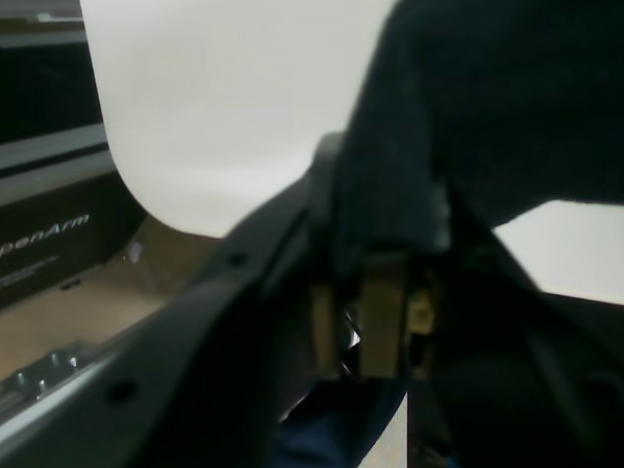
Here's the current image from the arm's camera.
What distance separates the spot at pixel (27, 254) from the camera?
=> 109.9 cm.
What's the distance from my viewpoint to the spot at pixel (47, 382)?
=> 49.2 cm.
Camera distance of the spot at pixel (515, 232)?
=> 20.7 cm.
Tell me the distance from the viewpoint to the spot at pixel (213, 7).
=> 23.9 cm.
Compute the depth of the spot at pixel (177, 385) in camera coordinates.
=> 6.8 cm.
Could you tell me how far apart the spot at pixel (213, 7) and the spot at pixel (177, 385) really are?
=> 20.7 cm.
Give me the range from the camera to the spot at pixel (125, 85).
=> 28.0 cm.
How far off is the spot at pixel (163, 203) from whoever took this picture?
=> 29.5 cm.
